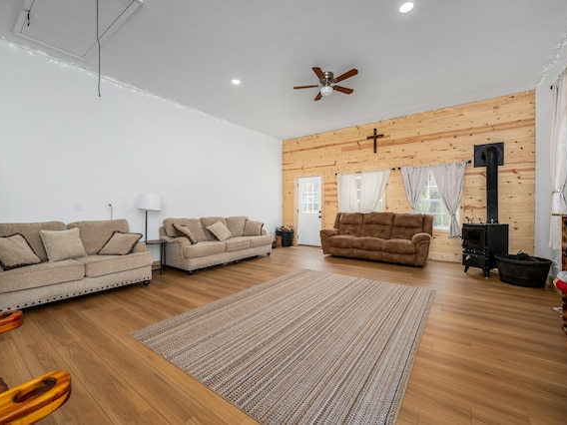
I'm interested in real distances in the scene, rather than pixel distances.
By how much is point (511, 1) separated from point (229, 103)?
13.4 feet

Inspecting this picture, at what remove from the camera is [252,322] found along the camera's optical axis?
2.47 meters

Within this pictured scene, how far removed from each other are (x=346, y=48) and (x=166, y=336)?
3802 millimetres

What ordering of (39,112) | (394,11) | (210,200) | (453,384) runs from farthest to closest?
(210,200) → (39,112) → (394,11) → (453,384)

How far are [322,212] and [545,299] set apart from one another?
4528 mm

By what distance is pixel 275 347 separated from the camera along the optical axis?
2053 mm

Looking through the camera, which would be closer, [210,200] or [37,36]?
[37,36]

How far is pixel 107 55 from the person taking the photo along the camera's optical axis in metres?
3.38

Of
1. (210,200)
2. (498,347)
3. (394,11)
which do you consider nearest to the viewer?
(498,347)

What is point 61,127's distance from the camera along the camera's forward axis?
3554 millimetres

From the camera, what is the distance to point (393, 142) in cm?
591

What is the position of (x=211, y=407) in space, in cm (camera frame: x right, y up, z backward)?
(-42, -112, -145)

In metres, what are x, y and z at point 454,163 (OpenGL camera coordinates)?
(3.42, 0.99, -5.20)

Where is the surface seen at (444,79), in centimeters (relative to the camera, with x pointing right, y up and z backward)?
(256, 212, -414)

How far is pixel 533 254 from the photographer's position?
4505 mm

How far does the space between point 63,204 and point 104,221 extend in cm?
56

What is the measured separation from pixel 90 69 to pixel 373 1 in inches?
157

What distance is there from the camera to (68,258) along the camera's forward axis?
3.18 metres

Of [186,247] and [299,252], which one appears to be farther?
[299,252]

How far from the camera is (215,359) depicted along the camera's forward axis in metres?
1.89

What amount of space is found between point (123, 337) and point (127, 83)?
13.1 feet

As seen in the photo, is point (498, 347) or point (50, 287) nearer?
point (498, 347)

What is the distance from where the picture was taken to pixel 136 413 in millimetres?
1388
